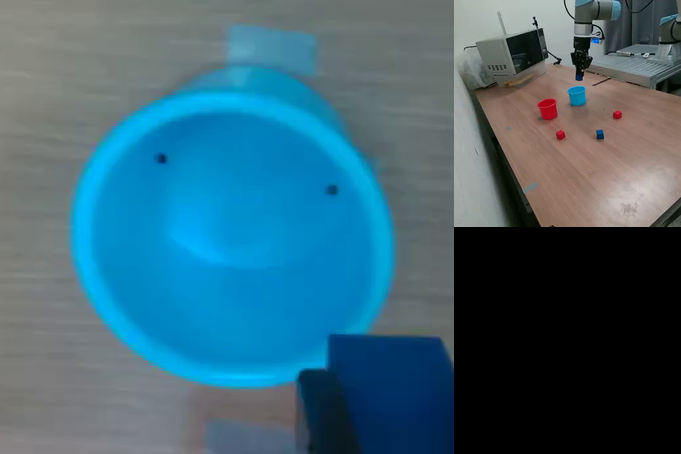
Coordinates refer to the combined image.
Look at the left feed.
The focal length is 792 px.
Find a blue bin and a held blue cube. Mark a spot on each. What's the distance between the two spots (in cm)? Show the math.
Blue bin: at (232, 234), depth ~ 31.5 cm
Held blue cube: at (394, 396), depth ~ 15.8 cm
Gap in the image plane ~ 3.6 cm
Depth gap = 31.5 - 15.8 = 15.7 cm
Total distance = sqrt(gap in the image plane**2 + depth gap**2) = sqrt(3.6**2 + 15.7**2) = 16.1 cm
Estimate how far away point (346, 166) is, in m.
0.230
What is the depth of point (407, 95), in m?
0.299
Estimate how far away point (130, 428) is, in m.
0.359
